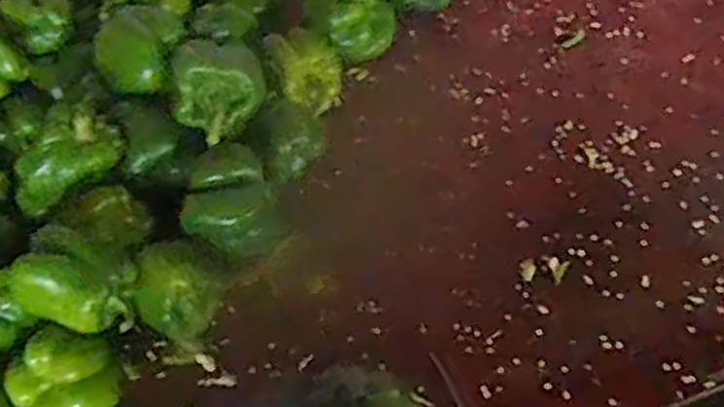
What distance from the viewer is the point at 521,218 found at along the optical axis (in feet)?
2.02

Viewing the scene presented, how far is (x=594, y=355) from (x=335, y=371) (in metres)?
0.19

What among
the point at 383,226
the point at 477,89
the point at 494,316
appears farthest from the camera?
the point at 477,89

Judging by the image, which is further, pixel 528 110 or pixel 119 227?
pixel 528 110

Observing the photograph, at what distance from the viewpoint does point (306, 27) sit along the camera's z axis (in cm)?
70.2

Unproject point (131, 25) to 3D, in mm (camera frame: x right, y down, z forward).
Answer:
(-189, -146, 612)

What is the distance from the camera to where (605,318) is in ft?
1.85

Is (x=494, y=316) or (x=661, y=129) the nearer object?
(x=494, y=316)

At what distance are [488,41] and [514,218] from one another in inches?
8.65

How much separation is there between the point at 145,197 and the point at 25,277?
0.12 metres

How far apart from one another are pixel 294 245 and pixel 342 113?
0.536 feet

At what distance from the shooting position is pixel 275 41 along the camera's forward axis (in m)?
0.68

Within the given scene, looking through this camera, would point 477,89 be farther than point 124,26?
Yes

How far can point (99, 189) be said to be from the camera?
1.915ft

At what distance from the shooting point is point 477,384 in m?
0.54

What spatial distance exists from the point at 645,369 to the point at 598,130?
0.23 m

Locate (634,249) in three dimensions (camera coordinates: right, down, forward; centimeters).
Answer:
(21.9, 3.7, 59.7)

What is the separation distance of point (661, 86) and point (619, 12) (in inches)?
4.17

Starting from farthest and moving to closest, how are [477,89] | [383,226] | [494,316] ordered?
[477,89]
[383,226]
[494,316]

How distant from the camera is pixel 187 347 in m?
0.57

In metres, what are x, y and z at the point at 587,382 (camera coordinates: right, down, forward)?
(0.162, 0.128, 0.536)

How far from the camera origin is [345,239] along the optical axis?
62.1 centimetres

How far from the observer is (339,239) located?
24.45 inches
